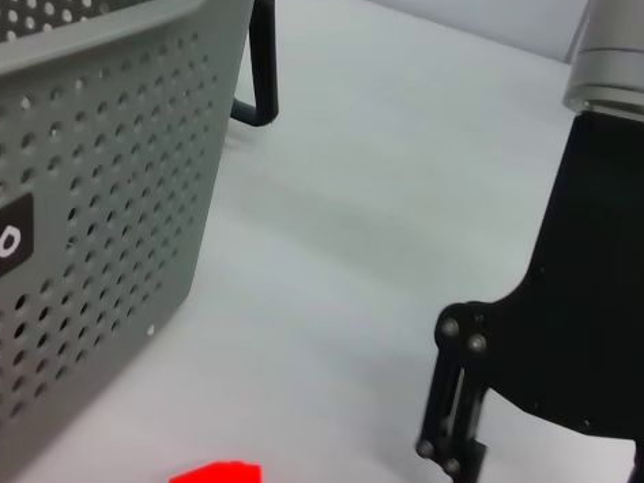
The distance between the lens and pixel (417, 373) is 37.8cm.
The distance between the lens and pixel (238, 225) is 45.2cm.
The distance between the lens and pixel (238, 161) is 51.6cm.
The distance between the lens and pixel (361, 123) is 61.2cm.
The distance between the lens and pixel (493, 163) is 60.0cm.
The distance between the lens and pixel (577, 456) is 35.5cm.
